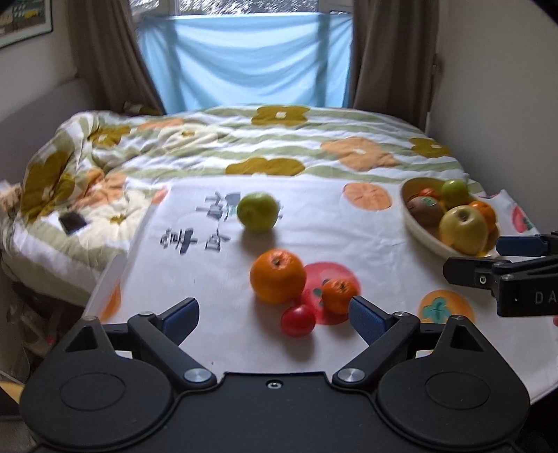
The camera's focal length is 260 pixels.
Please state where the green apple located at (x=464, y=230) is relative to the camera as three numbers (x, y, z) in centimeters, using axes x right, y down, z forward.
(23.3, -1.4, 25.8)

